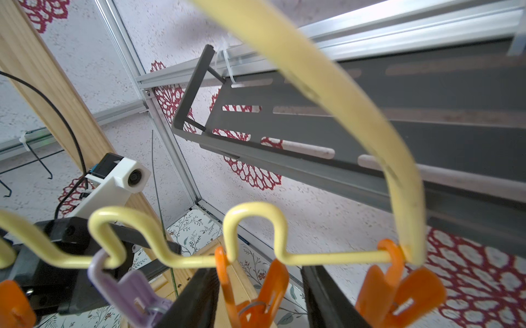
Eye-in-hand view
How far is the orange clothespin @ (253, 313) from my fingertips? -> Roughly 25 mm.
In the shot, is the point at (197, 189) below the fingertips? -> No.
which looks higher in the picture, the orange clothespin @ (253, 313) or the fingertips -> The fingertips.
